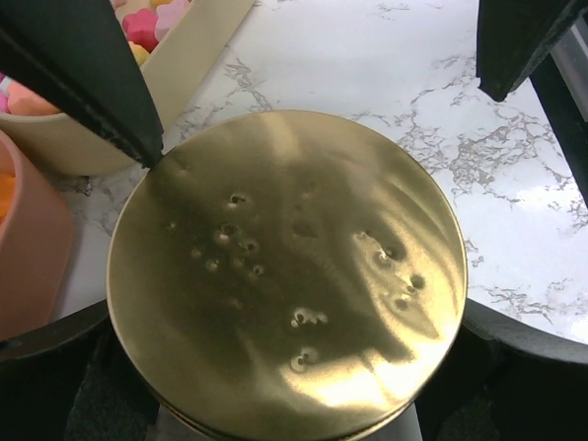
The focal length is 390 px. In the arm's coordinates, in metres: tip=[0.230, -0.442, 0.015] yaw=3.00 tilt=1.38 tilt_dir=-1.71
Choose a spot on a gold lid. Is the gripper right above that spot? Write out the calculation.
Gold lid: pixel (287, 273)
Going straight down, the gripper lands at: (288, 273)
Gap right in the image ~ 0.002 m
Gap up in the image ~ -0.024 m
Image right, in the arm's axes = (cos(yaw), sin(yaw)) = (cos(3.00), sin(3.00)) = (-0.990, 0.141)
Image up, in the arm's axes = (-sin(yaw), cos(yaw)) = (-0.141, -0.990)
Move = gap right * image right + gap up * image up = 0.002 * (-0.990, 0.141) + (-0.024) * (-0.141, -0.990) = (0.001, 0.024) m
Target = tip + move = (0.230, -0.442) + (0.001, 0.024) = (0.231, -0.418) m
Distance to move = sqrt(0.001**2 + 0.024**2) = 0.024 m
Lined up (within 0.02 m)? 0.024 >= 0.02, so no
